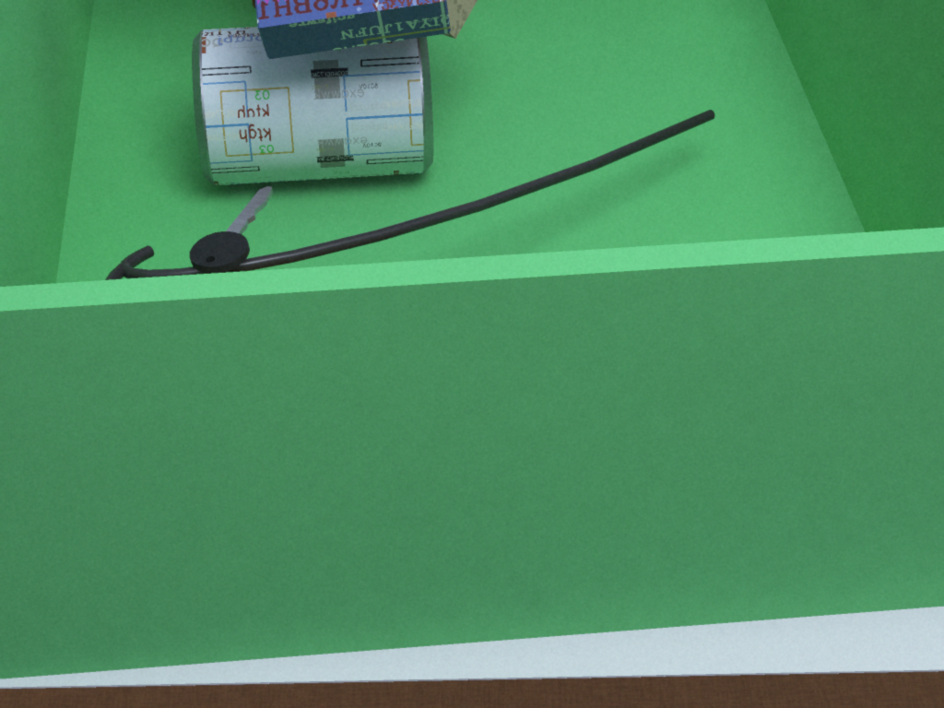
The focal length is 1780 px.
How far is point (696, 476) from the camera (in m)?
0.608
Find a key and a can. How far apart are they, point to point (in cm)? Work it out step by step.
Key: pixel (229, 242), depth ≈ 72.5 cm
Can: pixel (310, 110), depth ≈ 82.1 cm
Offset across the image ≈ 7.2 cm
Depth offset = 82.1 − 72.5 = 9.6 cm
Straight-line distance = √(offset across the image² + depth offset²) = √(7.2² + 9.6²) = 12.0 cm
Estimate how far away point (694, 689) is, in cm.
145.5
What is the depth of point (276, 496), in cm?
59.6
